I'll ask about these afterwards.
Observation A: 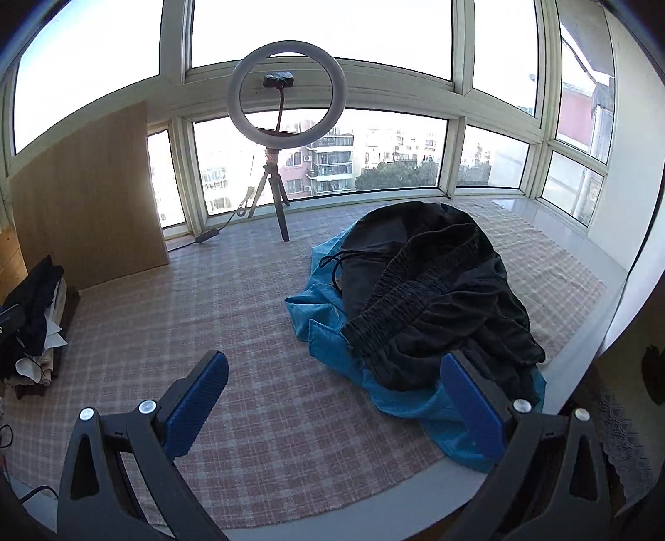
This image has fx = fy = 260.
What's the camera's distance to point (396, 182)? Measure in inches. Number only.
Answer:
33.2
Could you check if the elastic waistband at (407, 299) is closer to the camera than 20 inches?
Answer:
Yes.
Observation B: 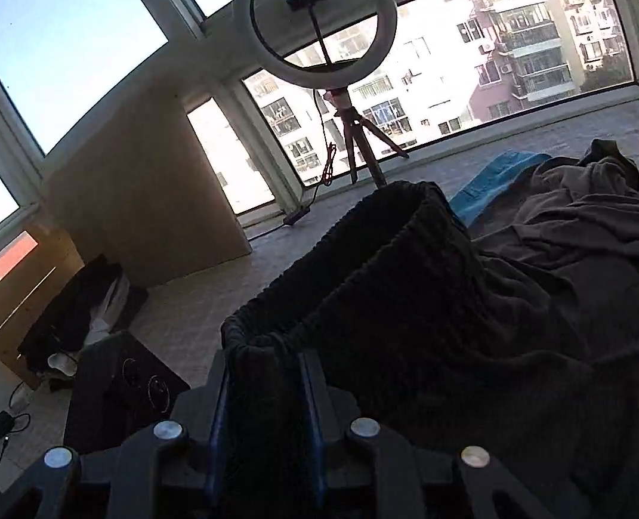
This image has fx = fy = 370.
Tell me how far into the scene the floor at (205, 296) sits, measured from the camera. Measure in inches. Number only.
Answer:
26.8
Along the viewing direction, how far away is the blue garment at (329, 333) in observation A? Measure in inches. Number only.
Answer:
12.1
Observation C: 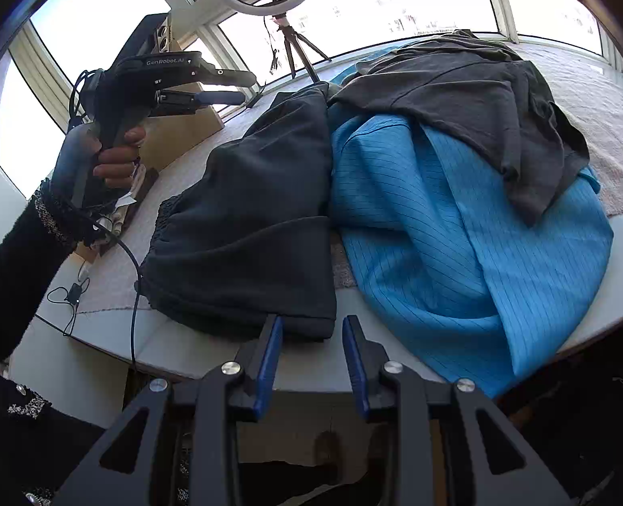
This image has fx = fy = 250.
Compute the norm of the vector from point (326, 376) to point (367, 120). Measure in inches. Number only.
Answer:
8.3
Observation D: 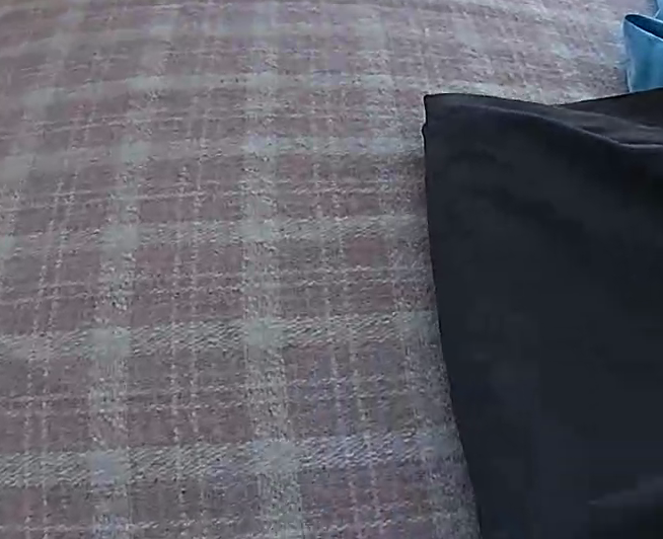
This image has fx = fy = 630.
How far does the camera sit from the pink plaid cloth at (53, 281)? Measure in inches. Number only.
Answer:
7.5
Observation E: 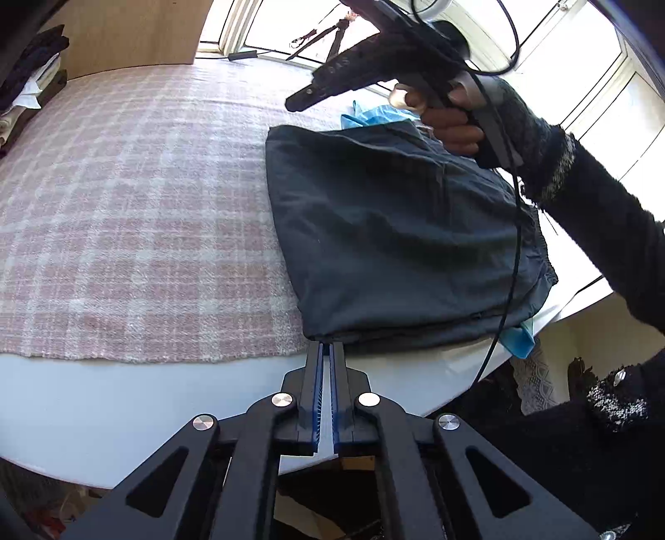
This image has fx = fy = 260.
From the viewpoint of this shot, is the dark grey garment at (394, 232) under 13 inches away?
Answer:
Yes.
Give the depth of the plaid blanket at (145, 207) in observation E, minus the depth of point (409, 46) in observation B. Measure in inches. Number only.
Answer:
-17.3
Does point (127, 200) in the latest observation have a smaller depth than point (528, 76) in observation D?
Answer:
Yes.
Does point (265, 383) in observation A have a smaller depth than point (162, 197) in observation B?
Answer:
Yes.
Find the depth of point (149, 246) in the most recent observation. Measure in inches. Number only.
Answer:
5.8
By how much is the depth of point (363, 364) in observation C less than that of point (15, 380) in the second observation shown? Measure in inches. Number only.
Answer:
23.7
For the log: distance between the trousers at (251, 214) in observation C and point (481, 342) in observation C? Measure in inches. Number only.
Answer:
6.8
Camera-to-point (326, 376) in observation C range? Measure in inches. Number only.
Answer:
5.5
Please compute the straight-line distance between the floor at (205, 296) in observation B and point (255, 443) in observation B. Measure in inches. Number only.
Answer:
23.7
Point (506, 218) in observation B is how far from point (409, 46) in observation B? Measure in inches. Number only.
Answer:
16.5
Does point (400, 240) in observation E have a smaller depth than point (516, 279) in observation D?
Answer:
No.
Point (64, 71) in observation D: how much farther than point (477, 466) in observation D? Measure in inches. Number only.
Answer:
3.6
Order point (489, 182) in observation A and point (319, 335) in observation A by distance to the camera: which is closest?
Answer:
point (319, 335) in observation A
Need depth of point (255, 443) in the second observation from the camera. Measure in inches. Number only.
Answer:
4.5
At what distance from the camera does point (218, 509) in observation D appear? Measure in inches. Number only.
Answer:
6.1
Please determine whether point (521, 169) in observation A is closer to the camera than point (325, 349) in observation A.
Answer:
No.
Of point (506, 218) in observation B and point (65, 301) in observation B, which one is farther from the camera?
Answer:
point (65, 301) in observation B
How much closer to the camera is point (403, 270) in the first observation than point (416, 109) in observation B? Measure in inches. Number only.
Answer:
13.3
